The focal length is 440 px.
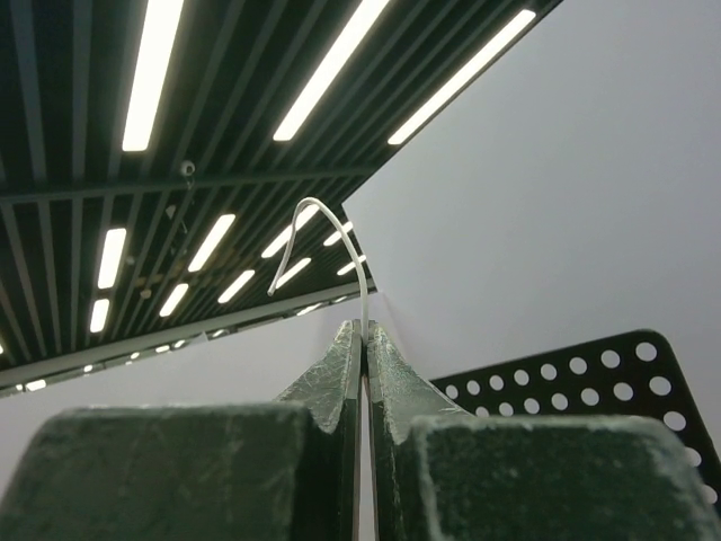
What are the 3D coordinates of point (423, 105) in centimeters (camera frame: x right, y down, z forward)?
(35.7, -114.4, 294.2)

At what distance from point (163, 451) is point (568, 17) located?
2.831ft

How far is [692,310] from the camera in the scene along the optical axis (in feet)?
2.109

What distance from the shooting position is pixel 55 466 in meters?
0.031

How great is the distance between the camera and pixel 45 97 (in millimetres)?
1677

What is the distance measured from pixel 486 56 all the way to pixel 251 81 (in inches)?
60.93

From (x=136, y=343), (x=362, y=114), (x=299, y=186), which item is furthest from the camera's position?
(x=136, y=343)

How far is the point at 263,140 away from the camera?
252.0 cm

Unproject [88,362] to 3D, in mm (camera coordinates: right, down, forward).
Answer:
(-2998, 907, 4679)

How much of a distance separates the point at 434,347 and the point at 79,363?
4828 millimetres

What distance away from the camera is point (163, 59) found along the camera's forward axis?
5.201 ft

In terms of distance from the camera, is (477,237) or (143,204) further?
(143,204)

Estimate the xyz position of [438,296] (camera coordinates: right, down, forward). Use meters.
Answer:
(0.167, 0.047, 1.068)

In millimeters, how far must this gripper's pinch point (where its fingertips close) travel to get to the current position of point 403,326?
1059

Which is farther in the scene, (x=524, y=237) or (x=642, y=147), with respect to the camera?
(x=524, y=237)

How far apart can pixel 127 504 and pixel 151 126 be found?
86.35 inches

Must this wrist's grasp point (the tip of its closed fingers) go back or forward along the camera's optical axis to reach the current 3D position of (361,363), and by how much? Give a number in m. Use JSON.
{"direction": "back", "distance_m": 0.042}

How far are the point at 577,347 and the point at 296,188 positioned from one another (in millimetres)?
2942

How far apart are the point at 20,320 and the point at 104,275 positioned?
1003 millimetres

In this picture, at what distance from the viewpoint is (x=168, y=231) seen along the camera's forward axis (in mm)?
3135

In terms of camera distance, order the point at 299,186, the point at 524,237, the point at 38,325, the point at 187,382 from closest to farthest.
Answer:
the point at 524,237 → the point at 187,382 → the point at 299,186 → the point at 38,325

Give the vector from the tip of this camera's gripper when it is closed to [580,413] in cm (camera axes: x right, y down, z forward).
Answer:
(28.6, 16.5, 44.4)

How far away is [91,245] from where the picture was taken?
2924mm

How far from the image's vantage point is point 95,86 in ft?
5.622

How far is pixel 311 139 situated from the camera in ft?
9.069

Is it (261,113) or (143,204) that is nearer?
(261,113)

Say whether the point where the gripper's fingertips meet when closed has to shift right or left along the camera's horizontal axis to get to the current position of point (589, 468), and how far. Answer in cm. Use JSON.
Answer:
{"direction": "right", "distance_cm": 1.7}
